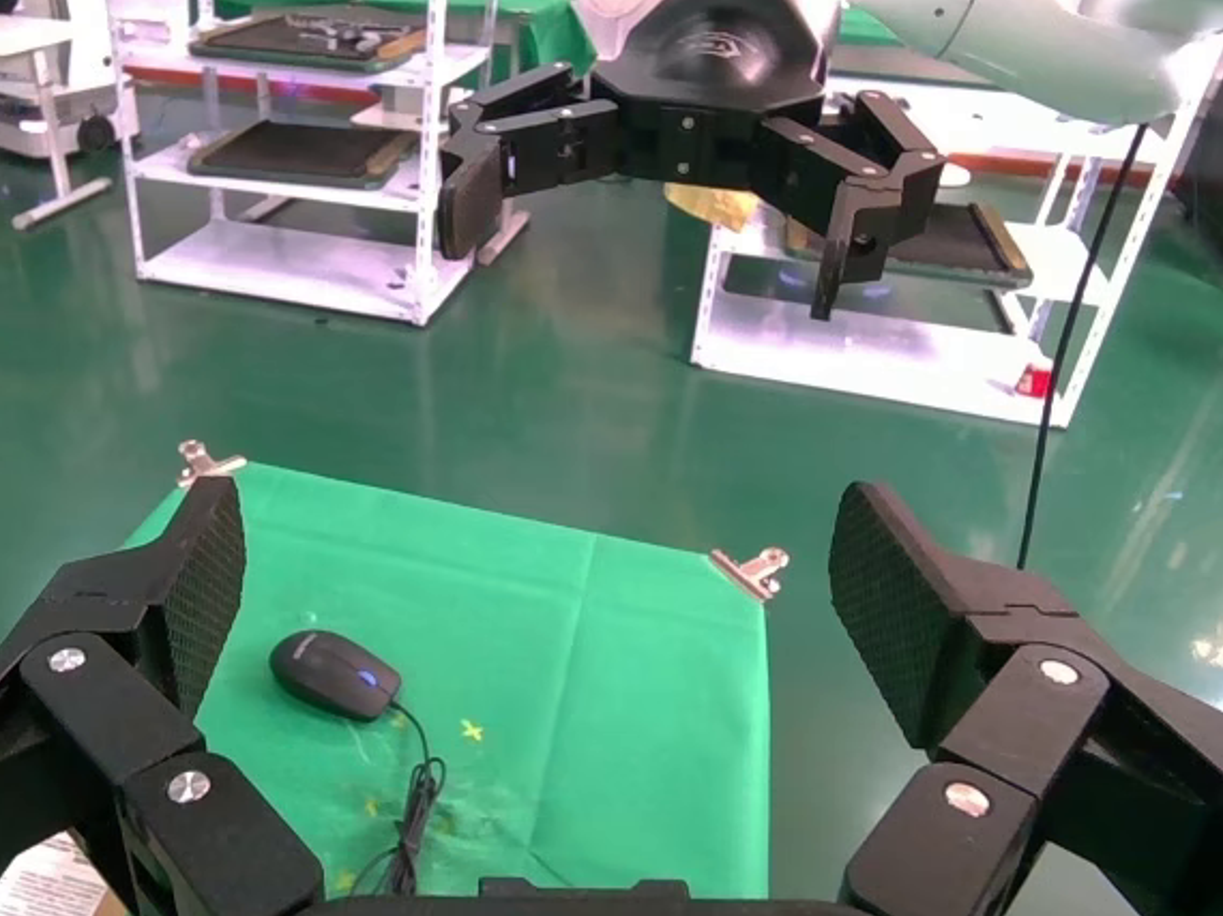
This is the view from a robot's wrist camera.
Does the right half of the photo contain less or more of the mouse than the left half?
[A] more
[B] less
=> B
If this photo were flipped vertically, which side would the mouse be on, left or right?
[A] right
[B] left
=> B
